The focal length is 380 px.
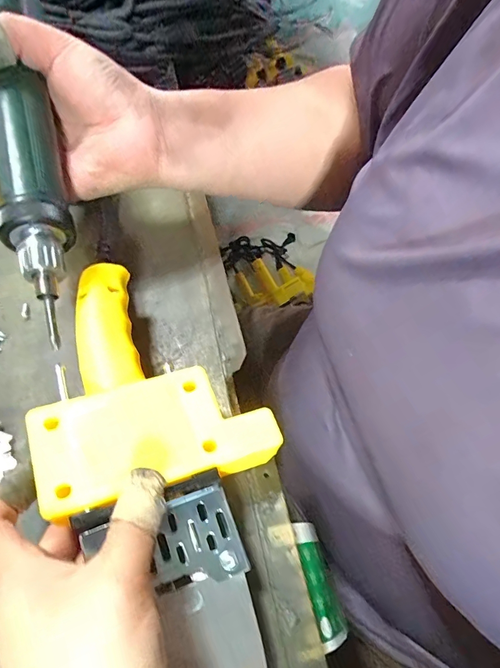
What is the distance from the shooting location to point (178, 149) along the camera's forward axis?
279mm

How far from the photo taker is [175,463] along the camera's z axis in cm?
18.5

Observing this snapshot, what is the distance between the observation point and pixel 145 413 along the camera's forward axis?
0.198 m

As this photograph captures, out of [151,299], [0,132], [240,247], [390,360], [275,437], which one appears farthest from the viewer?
[240,247]

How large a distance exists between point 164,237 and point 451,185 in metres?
0.230

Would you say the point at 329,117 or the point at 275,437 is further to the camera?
the point at 329,117

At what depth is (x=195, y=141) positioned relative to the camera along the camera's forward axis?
0.283 meters

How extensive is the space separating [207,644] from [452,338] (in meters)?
0.174

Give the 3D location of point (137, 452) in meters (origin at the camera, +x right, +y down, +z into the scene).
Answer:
(-0.058, 0.062, 0.185)

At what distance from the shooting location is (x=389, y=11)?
277 mm

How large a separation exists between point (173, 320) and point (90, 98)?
0.147 metres

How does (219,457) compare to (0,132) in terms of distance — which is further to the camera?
(0,132)

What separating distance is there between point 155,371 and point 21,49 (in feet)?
0.660

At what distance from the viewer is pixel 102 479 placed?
173 millimetres

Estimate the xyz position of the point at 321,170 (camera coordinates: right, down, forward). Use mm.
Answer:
(55, -126, 337)

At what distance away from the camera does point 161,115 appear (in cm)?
27.2

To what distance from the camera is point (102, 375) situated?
0.696 ft

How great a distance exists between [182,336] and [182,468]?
12.2 cm

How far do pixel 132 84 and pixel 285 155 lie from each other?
0.117 metres

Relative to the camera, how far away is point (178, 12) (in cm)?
48.8

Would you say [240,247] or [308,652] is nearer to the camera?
[308,652]

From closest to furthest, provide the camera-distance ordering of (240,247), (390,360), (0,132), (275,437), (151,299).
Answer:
(390,360) → (275,437) → (0,132) → (151,299) → (240,247)

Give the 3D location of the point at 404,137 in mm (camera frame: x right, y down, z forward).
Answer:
(75, -93, 213)
